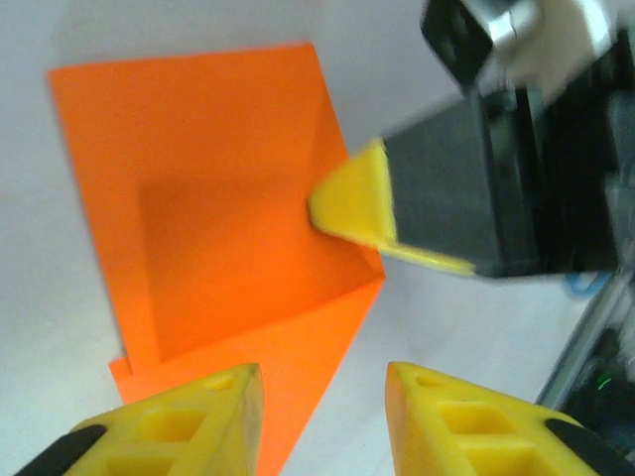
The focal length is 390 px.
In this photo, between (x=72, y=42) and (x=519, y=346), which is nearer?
(x=72, y=42)

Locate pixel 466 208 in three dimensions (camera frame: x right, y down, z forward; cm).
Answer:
(4.6, -0.9, 12.0)

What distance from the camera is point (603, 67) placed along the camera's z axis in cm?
10.5

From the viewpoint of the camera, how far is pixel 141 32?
156 mm

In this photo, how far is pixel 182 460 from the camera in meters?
0.056

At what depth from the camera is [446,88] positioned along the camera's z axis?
0.285 m

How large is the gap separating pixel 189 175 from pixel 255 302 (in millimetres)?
57

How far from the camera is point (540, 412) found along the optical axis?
0.219ft

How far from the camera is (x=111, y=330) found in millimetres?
137

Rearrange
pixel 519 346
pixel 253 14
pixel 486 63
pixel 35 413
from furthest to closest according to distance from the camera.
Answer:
pixel 519 346, pixel 253 14, pixel 486 63, pixel 35 413

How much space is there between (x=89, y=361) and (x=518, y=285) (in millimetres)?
301

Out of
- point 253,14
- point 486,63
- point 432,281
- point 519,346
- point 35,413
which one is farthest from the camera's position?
point 519,346

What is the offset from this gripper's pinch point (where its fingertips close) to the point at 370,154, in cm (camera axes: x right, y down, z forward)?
(1.5, -6.2, 3.3)

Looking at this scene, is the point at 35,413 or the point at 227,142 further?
the point at 227,142

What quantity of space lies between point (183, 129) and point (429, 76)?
0.627 ft

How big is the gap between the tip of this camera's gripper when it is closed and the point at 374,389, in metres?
0.127

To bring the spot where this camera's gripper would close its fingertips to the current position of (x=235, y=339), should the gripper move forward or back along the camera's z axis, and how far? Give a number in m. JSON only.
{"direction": "forward", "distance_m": 0.058}

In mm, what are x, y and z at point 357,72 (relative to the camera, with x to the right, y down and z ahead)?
(23, -97, 229)

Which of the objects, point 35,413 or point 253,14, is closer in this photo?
point 35,413

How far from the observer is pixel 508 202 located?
0.124m

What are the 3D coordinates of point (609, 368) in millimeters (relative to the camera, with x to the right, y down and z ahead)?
(287, 129, 380)

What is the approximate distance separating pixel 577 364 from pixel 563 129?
32.4 cm

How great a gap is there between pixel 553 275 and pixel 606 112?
0.163 feet

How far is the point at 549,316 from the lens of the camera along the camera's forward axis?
13.44 inches

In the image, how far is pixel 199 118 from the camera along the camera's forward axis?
0.158m

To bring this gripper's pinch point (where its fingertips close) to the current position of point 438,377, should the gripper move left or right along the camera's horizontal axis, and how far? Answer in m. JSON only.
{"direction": "right", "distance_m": 0.023}
